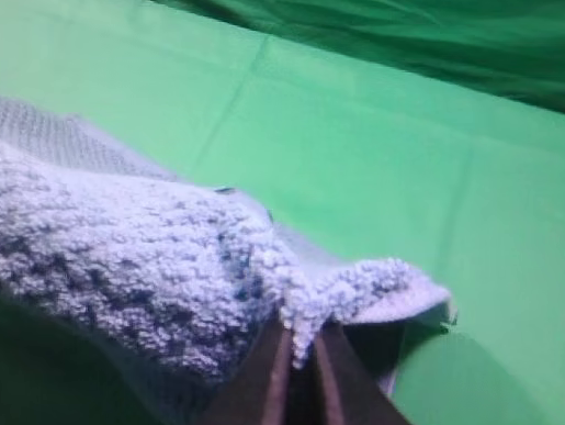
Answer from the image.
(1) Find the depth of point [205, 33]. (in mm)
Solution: 578 mm
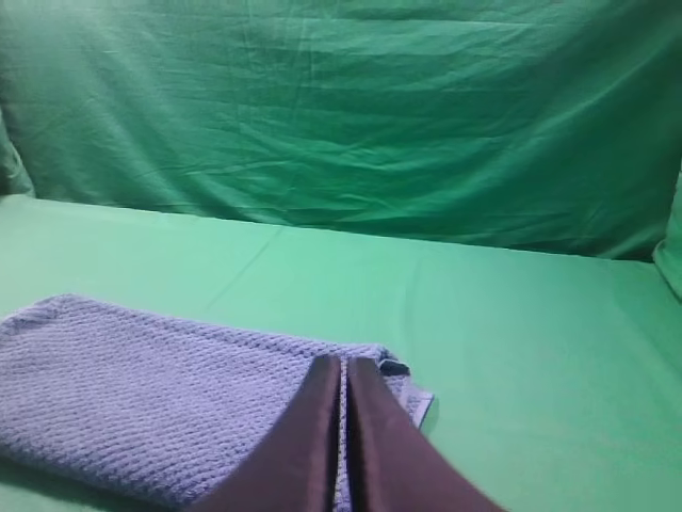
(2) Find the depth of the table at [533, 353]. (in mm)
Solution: 536 mm
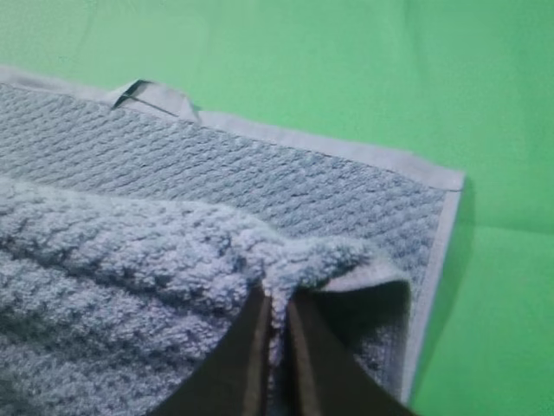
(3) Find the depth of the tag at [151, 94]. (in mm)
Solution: 294 mm
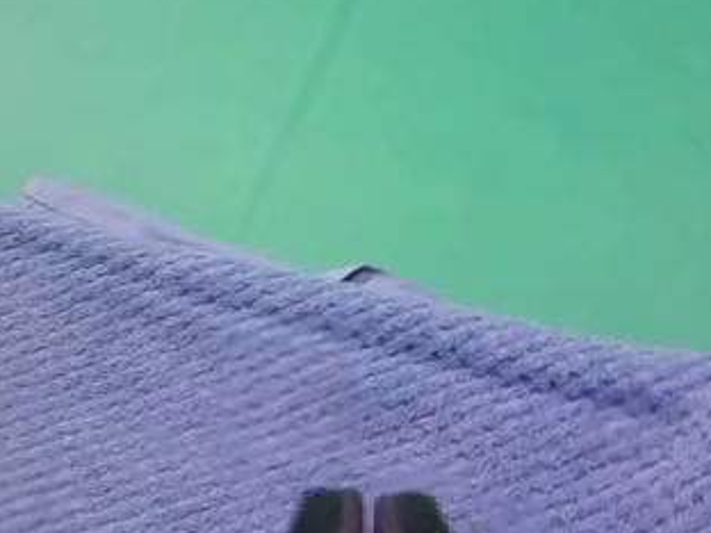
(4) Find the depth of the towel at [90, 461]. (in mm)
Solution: 445 mm
